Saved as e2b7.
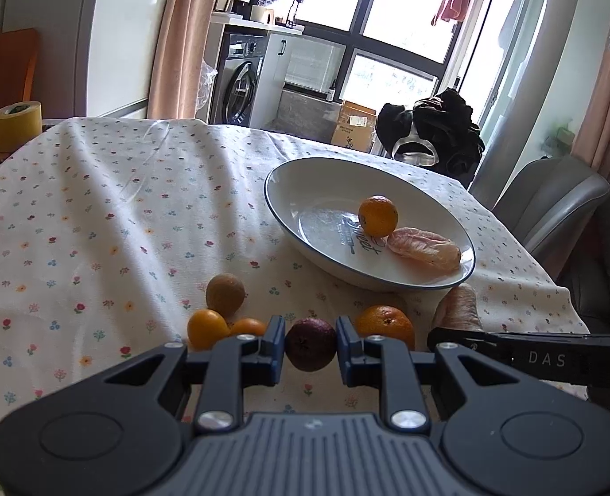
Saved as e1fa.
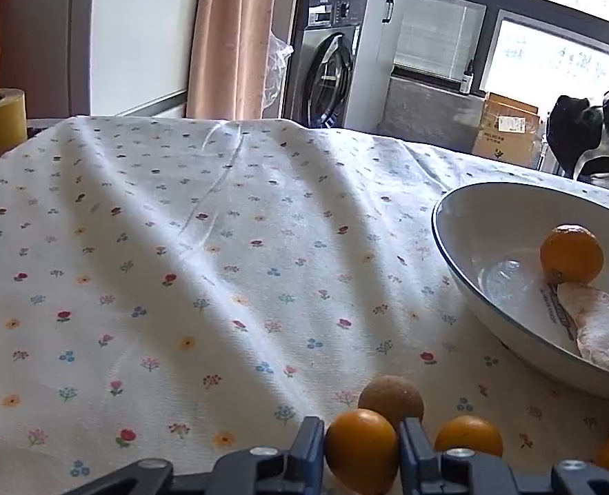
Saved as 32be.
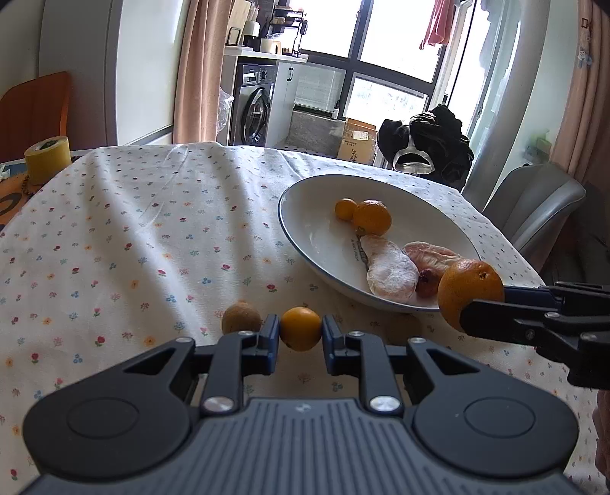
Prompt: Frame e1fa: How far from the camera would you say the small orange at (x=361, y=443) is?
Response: roughly 0.12 m

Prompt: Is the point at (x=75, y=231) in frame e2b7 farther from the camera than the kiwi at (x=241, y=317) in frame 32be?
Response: yes

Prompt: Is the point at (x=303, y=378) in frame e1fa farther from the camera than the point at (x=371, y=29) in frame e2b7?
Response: no

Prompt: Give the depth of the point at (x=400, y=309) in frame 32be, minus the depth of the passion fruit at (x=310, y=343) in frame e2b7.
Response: 0.06 m

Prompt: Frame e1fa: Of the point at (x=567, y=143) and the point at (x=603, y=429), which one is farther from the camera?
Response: the point at (x=567, y=143)

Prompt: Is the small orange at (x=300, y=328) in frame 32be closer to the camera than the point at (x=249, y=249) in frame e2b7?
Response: yes

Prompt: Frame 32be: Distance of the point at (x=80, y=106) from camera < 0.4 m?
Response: no

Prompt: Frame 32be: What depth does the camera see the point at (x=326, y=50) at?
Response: roughly 2.22 m

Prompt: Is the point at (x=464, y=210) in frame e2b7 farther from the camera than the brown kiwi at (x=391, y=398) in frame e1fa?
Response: yes

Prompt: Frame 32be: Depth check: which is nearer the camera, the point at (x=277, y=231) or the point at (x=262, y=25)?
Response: the point at (x=277, y=231)

